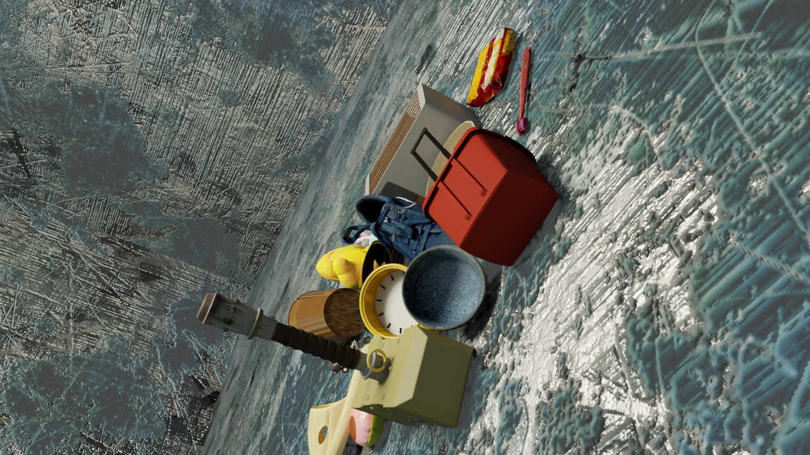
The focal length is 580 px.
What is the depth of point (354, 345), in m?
1.06
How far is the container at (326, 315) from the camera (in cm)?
123.0
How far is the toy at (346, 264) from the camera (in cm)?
128.8
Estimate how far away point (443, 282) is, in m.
0.75
